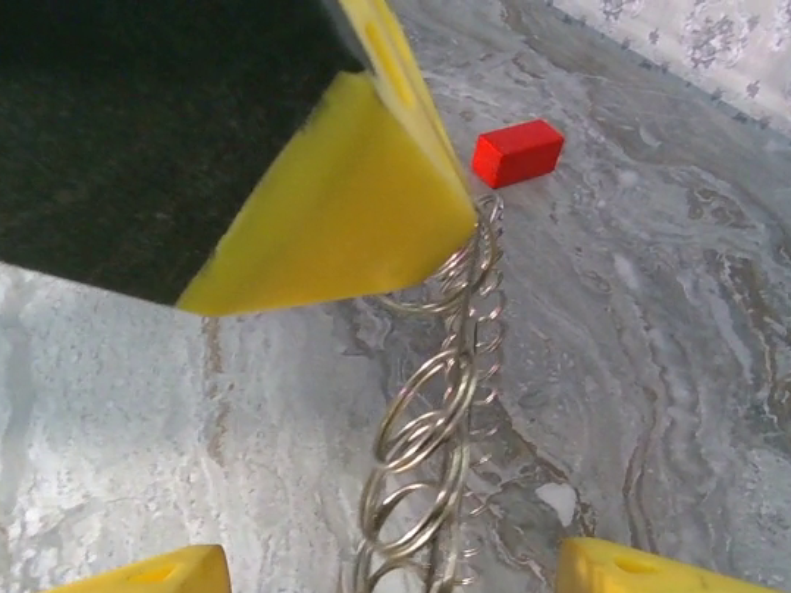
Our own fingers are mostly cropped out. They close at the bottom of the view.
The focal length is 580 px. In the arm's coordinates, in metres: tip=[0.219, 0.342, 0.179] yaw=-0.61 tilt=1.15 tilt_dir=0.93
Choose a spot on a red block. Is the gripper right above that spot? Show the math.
Red block: at (511, 154)
Where the gripper would land: below the image
Error right in the image ≈ 0.097 m
Error up in the image ≈ 0.335 m
Image right, in the arm's axes = (cos(yaw), sin(yaw)) = (cos(-0.61), sin(-0.61)) = (0.820, -0.573)
Image up, in the arm's axes = (-sin(yaw), cos(yaw)) = (0.573, 0.820)
Move = error right · image right + error up · image up = 0.097 · (0.820, -0.573) + 0.335 · (0.573, 0.820) = (0.271, 0.219) m
Target = tip + move = (0.219, 0.342) + (0.271, 0.219) = (0.490, 0.561) m
Length of the move = √(0.271² + 0.219²) = 0.348 m
Lined up (within 0.02 m)? 0.348 ≥ 0.02, so no
